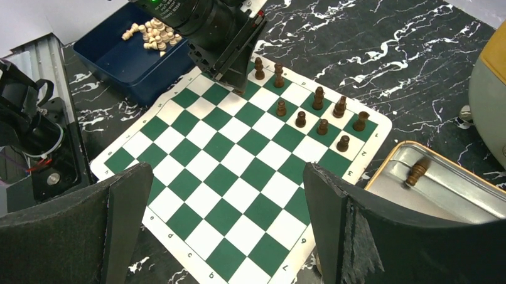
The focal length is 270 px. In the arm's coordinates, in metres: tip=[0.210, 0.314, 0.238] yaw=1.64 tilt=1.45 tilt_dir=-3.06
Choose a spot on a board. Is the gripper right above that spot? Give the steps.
Board: at (227, 152)
Where the gripper would land: (258, 248)
Offset right in the picture ≈ -0.039 m
Offset up in the picture ≈ 0.134 m
Picture right, in the arm's axes = (cos(yaw), sin(yaw)) = (cos(1.64), sin(1.64)) = (-0.069, 0.998)
Picture up, in the arm's axes = (-sin(yaw), cos(yaw)) = (-0.998, -0.069)
Move = offset right · picture right + offset up · picture up = -0.039 · (-0.069, 0.998) + 0.134 · (-0.998, -0.069) = (-0.131, -0.048) m
New position = tip + move = (0.210, 0.314) + (-0.131, -0.048) = (0.079, 0.266) m
Length of the move = √((-0.131)² + (-0.048)²) = 0.140 m
Lined up (within 0.02 m)? 0.140 ≥ 0.02, so no
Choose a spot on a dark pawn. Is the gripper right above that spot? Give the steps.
Dark pawn: at (301, 116)
Where the gripper would land: (258, 248)
Offset right in the picture ≈ 0.072 m
Offset up in the picture ≈ 0.169 m
Picture right, in the arm's axes = (cos(yaw), sin(yaw)) = (cos(1.64), sin(1.64)) = (-0.069, 0.998)
Picture up, in the arm's axes = (-sin(yaw), cos(yaw)) = (-0.998, -0.069)
Move = offset right · picture right + offset up · picture up = 0.072 · (-0.069, 0.998) + 0.169 · (-0.998, -0.069) = (-0.174, 0.060) m
New position = tip + move = (0.210, 0.314) + (-0.174, 0.060) = (0.036, 0.374) m
Length of the move = √((-0.174)² + 0.060²) = 0.184 m
Lined up (within 0.02 m)? 0.184 ≥ 0.02, so no
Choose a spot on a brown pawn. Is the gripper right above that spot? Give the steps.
Brown pawn: at (358, 126)
Where the gripper would land: (258, 248)
Offset right in the picture ≈ 0.152 m
Offset up in the picture ≈ 0.155 m
Picture right, in the arm's axes = (cos(yaw), sin(yaw)) = (cos(1.64), sin(1.64)) = (-0.069, 0.998)
Picture up, in the arm's axes = (-sin(yaw), cos(yaw)) = (-0.998, -0.069)
Move = offset right · picture right + offset up · picture up = 0.152 · (-0.069, 0.998) + 0.155 · (-0.998, -0.069) = (-0.165, 0.141) m
New position = tip + move = (0.210, 0.314) + (-0.165, 0.141) = (0.045, 0.455) m
Length of the move = √((-0.165)² + 0.141²) = 0.217 m
Lined up (within 0.02 m)? 0.217 ≥ 0.02, so no
